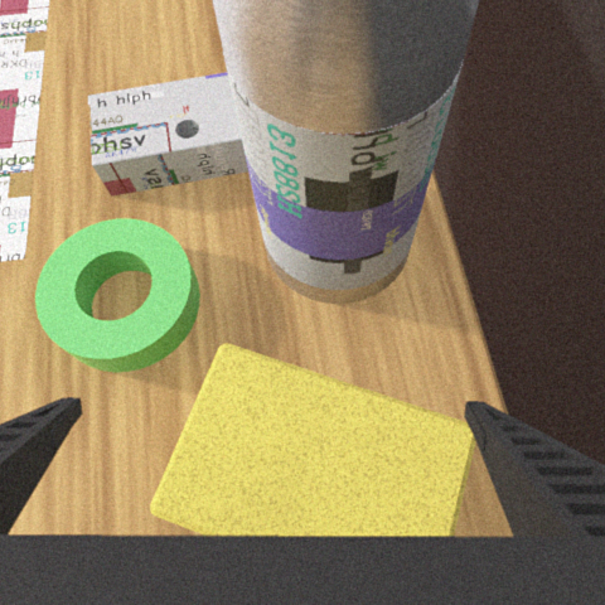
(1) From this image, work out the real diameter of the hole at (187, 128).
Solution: 1.1 cm
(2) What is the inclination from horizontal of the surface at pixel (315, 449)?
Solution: 0°
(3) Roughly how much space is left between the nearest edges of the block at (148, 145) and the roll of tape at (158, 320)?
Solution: 2.6 cm
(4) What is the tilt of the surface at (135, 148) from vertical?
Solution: 90°
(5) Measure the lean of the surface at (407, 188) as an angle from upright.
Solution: 0°
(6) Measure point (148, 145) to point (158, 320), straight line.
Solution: 8.4 cm
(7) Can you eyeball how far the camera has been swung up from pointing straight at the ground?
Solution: 23°
